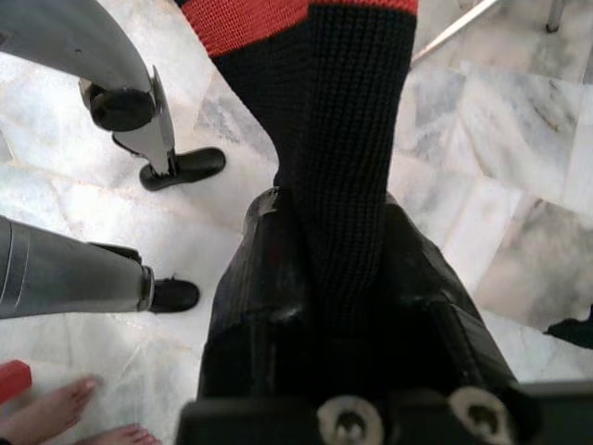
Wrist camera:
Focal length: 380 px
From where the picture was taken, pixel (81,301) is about 38.1 cm away.
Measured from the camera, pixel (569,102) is 94.6 cm away.
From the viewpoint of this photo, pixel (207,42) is 9.2 cm away.
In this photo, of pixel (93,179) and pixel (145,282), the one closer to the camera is pixel (145,282).
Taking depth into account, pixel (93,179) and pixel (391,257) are 89.5 cm apart.
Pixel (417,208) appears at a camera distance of 86.6 cm.
